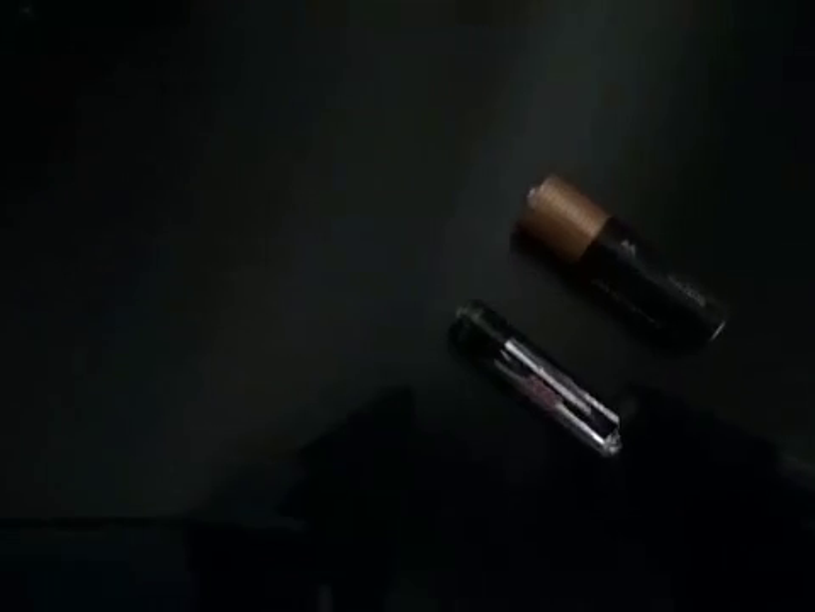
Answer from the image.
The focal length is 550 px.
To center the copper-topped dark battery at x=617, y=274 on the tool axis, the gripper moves 2.4 cm right and 2.0 cm up.
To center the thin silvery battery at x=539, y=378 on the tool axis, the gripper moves 0.6 cm right and 0.0 cm up.
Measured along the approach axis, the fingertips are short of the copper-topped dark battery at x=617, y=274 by 2.0 cm.
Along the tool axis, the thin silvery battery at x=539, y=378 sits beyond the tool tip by 1.0 cm.
